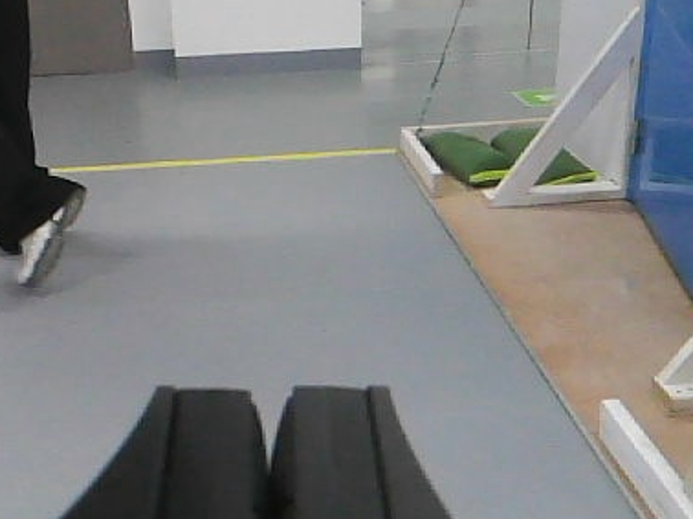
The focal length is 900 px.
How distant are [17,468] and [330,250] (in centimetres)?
109.7

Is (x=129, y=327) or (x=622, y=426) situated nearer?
(x=622, y=426)

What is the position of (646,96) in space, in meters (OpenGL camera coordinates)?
(0.813, 0.447, -2.535)

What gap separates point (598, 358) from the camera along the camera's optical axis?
1.909 meters

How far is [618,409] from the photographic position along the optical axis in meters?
1.595

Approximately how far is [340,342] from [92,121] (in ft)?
7.227

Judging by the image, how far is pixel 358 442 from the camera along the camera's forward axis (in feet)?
0.365

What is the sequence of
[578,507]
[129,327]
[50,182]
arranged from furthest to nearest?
[50,182]
[129,327]
[578,507]

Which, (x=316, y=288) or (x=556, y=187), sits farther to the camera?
(x=556, y=187)

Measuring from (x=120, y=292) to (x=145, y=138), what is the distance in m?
1.404

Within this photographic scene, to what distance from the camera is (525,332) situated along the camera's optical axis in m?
2.017

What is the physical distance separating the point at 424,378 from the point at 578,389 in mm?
294

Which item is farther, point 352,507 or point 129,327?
point 129,327

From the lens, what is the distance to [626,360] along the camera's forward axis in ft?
6.232

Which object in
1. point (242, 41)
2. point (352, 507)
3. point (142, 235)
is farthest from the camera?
point (242, 41)

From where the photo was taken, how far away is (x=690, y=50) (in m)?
2.147

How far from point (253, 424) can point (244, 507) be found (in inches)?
0.98

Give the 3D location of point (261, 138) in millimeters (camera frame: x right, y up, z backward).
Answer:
(-330, 468, -3469)

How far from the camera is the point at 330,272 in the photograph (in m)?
2.340

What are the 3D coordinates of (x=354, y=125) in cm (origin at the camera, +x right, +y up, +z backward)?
(3.2, 53.4, -360.2)

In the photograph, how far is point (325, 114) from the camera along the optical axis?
3763 mm

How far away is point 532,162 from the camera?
2.668m

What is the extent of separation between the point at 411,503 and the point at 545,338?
193.6 centimetres
